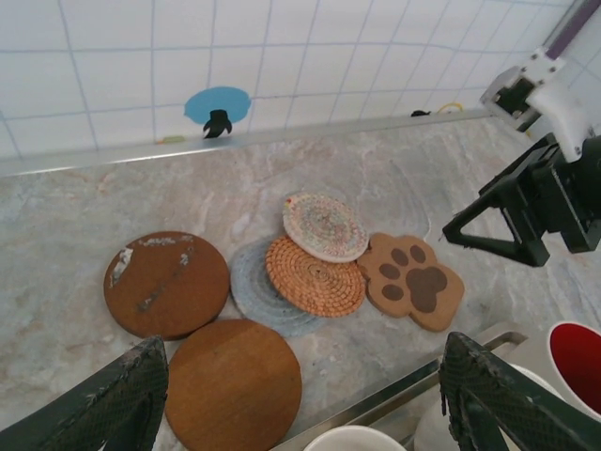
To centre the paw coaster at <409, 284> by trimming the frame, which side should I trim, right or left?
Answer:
Left
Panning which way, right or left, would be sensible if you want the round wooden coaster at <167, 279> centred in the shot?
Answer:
Left
